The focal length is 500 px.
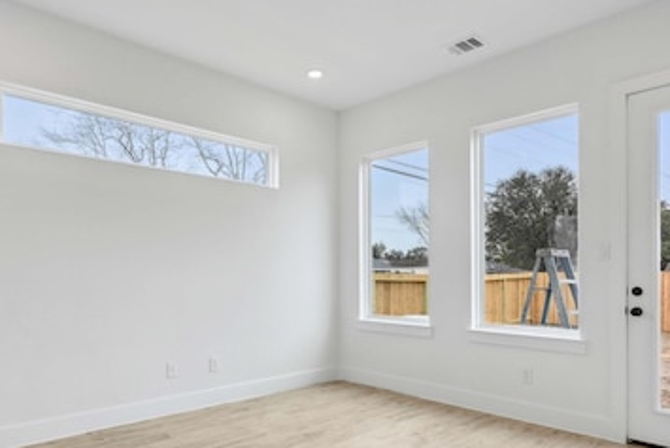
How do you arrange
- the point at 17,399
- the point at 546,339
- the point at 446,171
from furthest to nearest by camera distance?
the point at 446,171 > the point at 546,339 > the point at 17,399

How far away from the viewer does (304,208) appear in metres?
5.27

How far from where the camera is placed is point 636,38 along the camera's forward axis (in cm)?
362

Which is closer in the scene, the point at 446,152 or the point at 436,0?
the point at 436,0

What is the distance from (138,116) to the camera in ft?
13.3

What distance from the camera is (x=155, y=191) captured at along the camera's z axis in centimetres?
409

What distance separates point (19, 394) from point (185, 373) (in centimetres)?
126

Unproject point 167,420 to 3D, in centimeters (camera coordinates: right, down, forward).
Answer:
(-135, 158, 380)

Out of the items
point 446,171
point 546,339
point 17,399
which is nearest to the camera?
point 17,399

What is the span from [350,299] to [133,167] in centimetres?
261

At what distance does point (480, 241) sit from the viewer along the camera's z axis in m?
4.45

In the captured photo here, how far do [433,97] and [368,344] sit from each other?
98.7 inches

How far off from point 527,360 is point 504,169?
5.23 feet

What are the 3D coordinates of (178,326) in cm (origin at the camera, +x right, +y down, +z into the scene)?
(-133, 88, 410)

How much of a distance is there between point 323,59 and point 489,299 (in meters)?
2.49

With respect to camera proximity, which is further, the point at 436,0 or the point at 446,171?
the point at 446,171

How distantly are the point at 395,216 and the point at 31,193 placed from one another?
3.31m

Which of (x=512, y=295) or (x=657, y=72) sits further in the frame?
(x=512, y=295)

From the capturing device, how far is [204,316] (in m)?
4.29

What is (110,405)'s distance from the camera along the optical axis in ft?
11.9

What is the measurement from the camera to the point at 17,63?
3458mm

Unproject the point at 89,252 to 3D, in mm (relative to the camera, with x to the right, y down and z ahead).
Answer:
(-1834, 225, 3645)

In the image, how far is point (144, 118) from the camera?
161 inches
